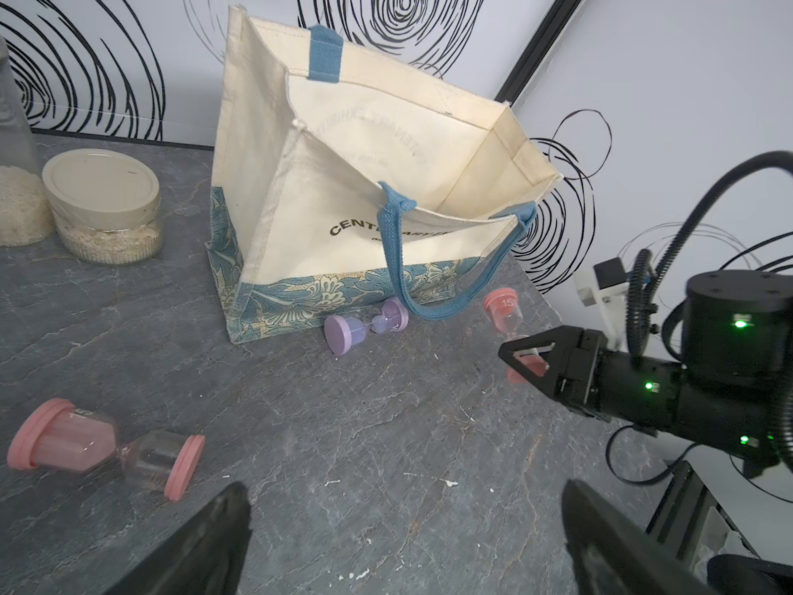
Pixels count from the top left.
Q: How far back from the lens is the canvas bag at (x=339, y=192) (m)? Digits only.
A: 0.259
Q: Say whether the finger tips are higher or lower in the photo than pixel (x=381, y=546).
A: higher
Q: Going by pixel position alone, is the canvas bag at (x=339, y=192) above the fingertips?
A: yes
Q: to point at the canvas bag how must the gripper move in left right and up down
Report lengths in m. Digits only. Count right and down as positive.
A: -0.050, -0.042
